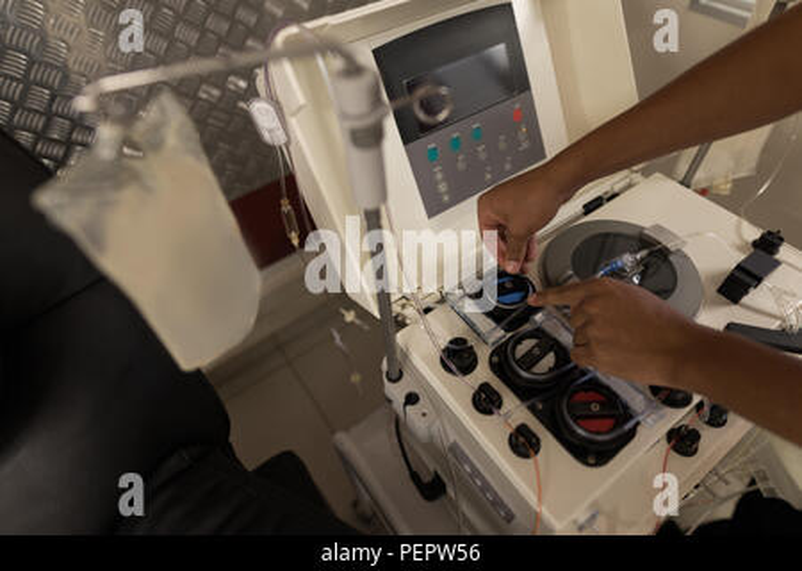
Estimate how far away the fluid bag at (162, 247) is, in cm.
38.5
